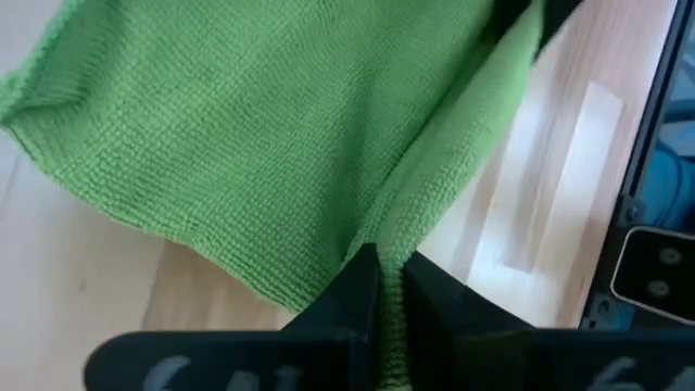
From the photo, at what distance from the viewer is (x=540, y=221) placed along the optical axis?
18.2 cm

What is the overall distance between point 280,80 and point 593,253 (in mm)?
198

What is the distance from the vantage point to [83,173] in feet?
0.31

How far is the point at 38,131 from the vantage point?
0.304 feet

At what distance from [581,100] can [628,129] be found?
0.141ft

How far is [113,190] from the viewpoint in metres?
0.10

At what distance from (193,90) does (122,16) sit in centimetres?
2.7

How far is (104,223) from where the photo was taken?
11.0 centimetres

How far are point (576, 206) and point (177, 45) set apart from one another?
0.20m

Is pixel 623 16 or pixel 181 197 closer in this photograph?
pixel 181 197

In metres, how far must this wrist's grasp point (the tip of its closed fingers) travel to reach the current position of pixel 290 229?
0.03

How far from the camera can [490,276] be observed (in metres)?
0.18

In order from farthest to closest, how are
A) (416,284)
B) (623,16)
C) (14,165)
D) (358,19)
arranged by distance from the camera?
(623,16), (358,19), (14,165), (416,284)

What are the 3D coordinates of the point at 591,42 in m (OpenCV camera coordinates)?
(0.121, -0.078, 0.175)

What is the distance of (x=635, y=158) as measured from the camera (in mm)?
202

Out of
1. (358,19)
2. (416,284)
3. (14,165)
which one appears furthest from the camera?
(358,19)

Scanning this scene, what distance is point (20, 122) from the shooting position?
0.299ft

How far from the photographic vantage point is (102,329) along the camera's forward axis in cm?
11.6

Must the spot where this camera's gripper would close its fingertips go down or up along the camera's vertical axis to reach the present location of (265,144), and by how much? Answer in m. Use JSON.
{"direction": "up", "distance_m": 0.038}

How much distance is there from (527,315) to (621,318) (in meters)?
0.08

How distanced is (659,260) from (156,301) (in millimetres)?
255

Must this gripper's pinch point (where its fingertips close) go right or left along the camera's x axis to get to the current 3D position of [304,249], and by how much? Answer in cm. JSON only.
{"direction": "left", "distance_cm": 2.6}

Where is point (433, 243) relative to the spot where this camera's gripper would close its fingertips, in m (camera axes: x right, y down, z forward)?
(0.028, 0.001, 0.050)

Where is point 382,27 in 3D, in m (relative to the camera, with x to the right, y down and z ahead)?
(0.013, -0.067, 0.137)

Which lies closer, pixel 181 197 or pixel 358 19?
pixel 181 197

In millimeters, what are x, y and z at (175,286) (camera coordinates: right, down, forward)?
(-61, 30, 121)

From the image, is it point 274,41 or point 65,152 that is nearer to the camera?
point 65,152
